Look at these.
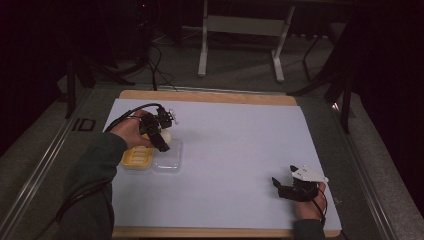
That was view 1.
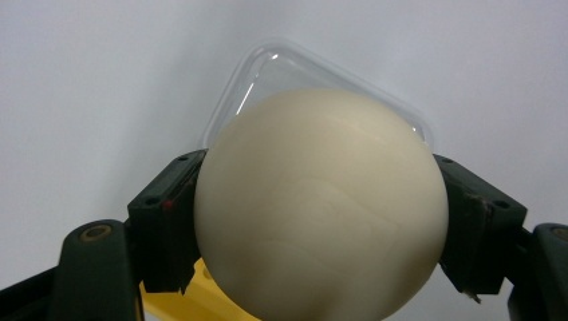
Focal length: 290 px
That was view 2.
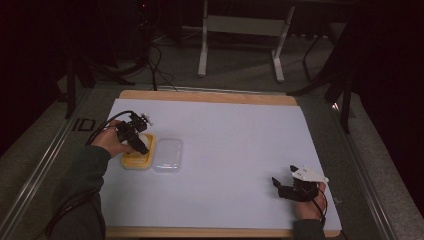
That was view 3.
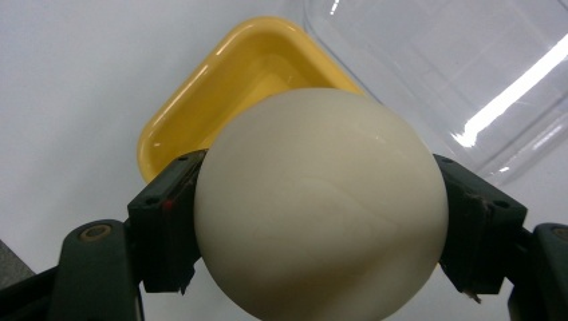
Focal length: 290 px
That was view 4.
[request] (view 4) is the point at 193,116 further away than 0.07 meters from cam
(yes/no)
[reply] yes
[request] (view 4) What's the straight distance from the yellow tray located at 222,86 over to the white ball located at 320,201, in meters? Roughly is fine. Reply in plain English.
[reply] The distance separating the yellow tray located at 222,86 and the white ball located at 320,201 is roughly 0.09 meters.
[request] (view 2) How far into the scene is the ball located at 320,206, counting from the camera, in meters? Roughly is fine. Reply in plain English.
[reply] Seen from the camera, the ball located at 320,206 lies at a depth of 0.07 meters.
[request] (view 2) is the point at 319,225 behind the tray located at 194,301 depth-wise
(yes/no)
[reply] no
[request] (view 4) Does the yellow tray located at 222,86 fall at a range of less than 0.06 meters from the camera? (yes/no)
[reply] no
